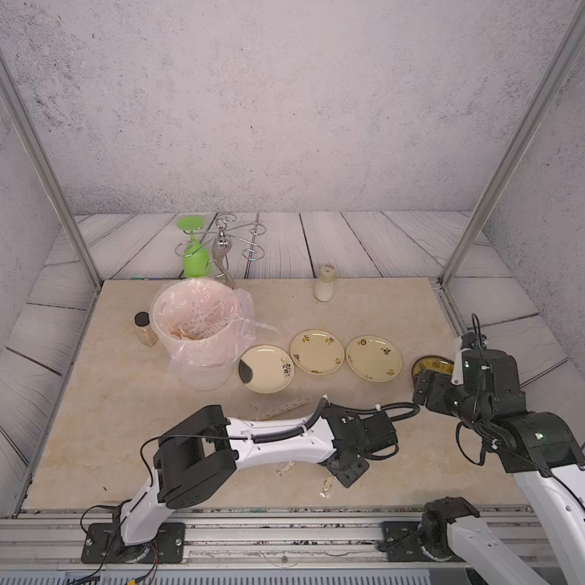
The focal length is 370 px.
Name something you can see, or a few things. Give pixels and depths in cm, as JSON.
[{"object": "chrome cup holder stand", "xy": [223, 236], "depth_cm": 92.5}, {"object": "white shaker bottle beige cap", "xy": [325, 291], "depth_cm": 117.0}, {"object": "aluminium base rail", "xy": [241, 538], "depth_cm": 75.9}]
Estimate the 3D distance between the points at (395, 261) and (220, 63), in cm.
78.8
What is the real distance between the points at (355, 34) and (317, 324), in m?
0.714
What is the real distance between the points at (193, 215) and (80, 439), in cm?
67.5
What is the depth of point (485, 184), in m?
1.006
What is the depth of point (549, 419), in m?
0.465
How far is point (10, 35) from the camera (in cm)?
75.3
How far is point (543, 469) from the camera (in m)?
0.430
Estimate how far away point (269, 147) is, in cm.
93.7
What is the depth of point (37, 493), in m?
0.831
